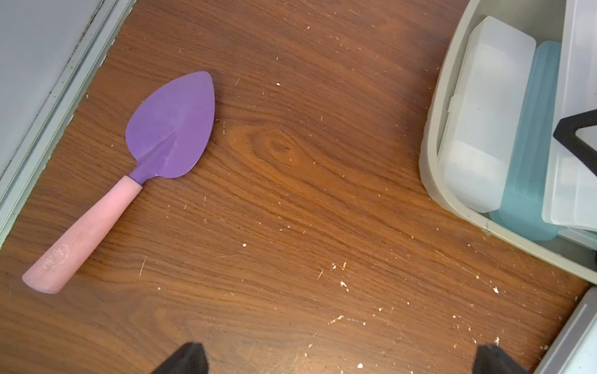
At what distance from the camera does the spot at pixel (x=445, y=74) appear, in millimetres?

It's roughly 242 mm from the lens.

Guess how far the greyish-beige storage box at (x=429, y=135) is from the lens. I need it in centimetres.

23.7 cm.

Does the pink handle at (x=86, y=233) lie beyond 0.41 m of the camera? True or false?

false

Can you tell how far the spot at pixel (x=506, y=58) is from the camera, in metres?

That's 0.281 m.

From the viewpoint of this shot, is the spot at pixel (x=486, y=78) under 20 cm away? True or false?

false

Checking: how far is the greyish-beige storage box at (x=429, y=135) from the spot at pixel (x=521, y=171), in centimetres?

My estimate is 12.8 cm.

